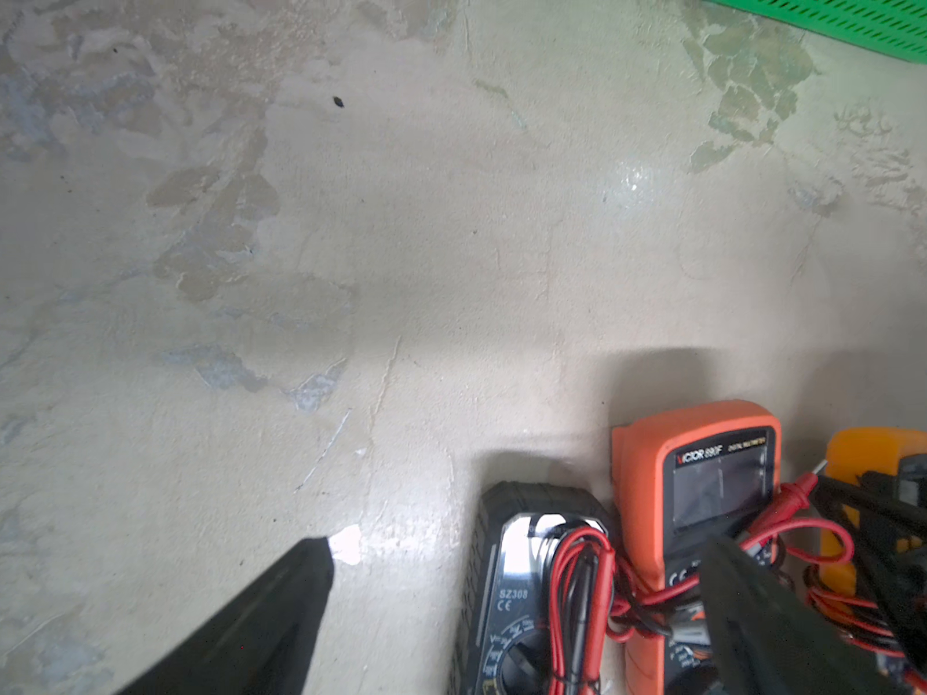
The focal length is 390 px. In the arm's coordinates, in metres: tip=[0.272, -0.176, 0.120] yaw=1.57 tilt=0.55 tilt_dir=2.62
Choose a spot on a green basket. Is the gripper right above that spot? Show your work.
Green basket: at (915, 30)
Spot straight below the gripper: (461, 448)
Offset right in the picture ~ 0.261 m
Offset up in the picture ~ 0.219 m
Picture right, in the arm's axes = (cos(yaw), sin(yaw)) = (cos(1.57), sin(1.57)) = (0.001, 1.000)
Picture up, in the arm's axes = (-sin(yaw), cos(yaw)) = (-1.000, 0.001)
Move = offset right * picture right + offset up * picture up = 0.261 * (0.001, 1.000) + 0.219 * (-1.000, 0.001) = (-0.219, 0.261) m
New position = tip + move = (0.272, -0.176) + (-0.219, 0.261) = (0.053, 0.085) m
Length of the move = sqrt((-0.219)**2 + 0.261**2) = 0.341 m
Lined up (within 0.02 m)? 0.341 >= 0.02, so no
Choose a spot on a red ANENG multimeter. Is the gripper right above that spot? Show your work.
Red ANENG multimeter: at (695, 459)
Spot straight below the gripper: (461, 448)
Offset right in the picture ~ 0.098 m
Offset up in the picture ~ -0.001 m
Picture right, in the arm's axes = (cos(yaw), sin(yaw)) = (cos(1.57), sin(1.57)) = (0.001, 1.000)
Picture up, in the arm's axes = (-sin(yaw), cos(yaw)) = (-1.000, 0.001)
Move = offset right * picture right + offset up * picture up = 0.098 * (0.001, 1.000) + (-0.001) * (-1.000, 0.001) = (0.001, 0.098) m
New position = tip + move = (0.272, -0.176) + (0.001, 0.098) = (0.273, -0.078) m
Length of the move = sqrt(0.001**2 + 0.098**2) = 0.098 m
Lined up (within 0.02 m)? 0.098 >= 0.02, so no
